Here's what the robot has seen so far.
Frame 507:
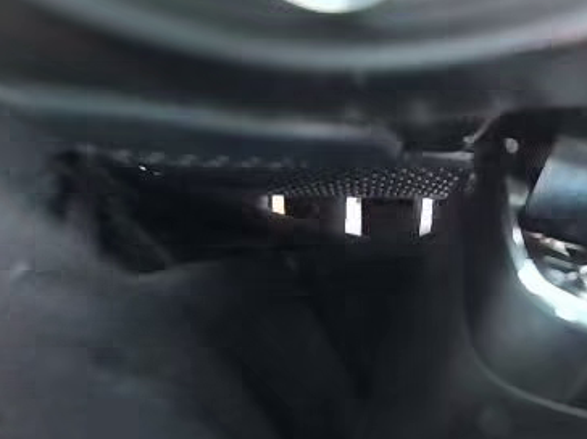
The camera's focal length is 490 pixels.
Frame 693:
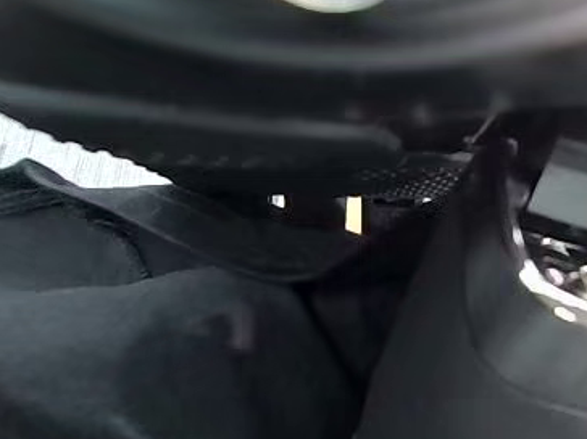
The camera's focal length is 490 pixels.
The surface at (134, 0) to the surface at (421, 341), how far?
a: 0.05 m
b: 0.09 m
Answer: a
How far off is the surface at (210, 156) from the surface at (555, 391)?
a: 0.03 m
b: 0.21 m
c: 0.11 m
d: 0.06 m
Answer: d
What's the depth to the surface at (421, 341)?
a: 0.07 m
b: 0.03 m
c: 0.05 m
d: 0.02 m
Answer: a
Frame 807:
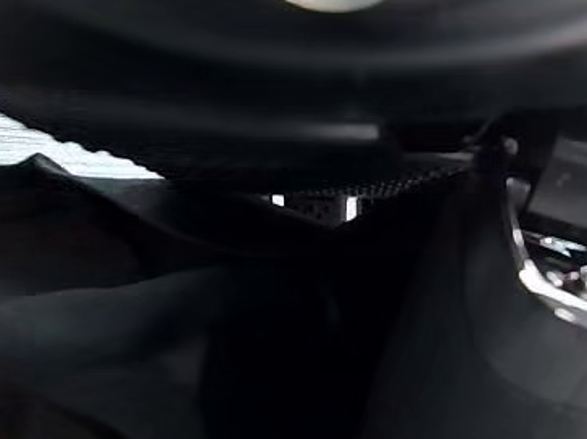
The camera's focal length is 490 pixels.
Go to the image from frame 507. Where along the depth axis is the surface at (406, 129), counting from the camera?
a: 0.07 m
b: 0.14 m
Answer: a
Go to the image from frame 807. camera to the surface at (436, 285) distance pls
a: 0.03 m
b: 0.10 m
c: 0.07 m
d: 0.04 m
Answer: c
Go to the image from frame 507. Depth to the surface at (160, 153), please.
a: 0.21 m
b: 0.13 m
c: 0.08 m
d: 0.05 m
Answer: c
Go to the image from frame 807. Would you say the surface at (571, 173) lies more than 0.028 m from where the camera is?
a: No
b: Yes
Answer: b
